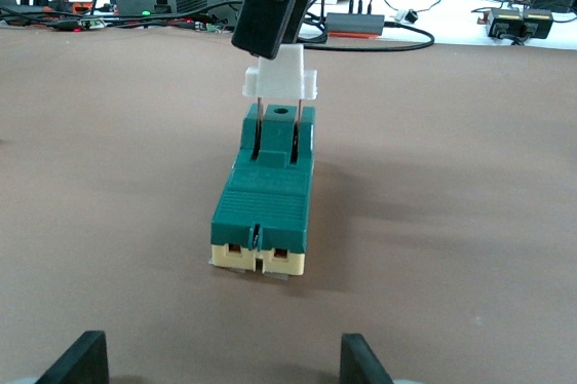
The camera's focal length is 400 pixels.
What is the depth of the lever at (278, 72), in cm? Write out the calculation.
True span ≈ 4.1 cm
Endpoints: (245, 72), (316, 72)
Apparent span = 316 − 245 = 71 px
Depth = focal length × true span / apparent span = 400 × 4.1 / 71 = 23.1 cm
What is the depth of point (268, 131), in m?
0.227
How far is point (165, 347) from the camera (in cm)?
15.7
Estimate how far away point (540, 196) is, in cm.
24.7
